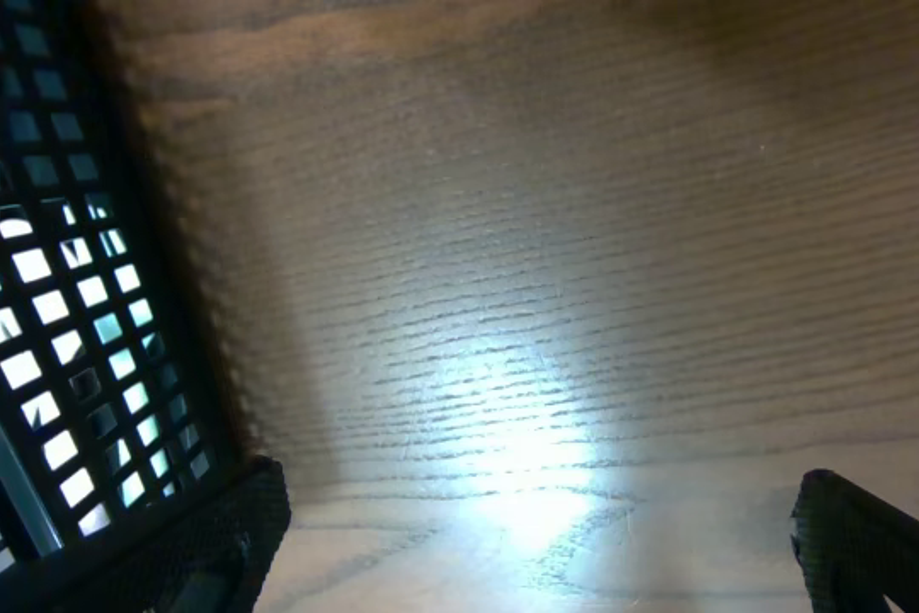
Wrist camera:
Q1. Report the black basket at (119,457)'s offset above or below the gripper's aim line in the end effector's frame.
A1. 41 millimeters down

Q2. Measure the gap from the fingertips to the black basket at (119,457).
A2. ~148 millimeters

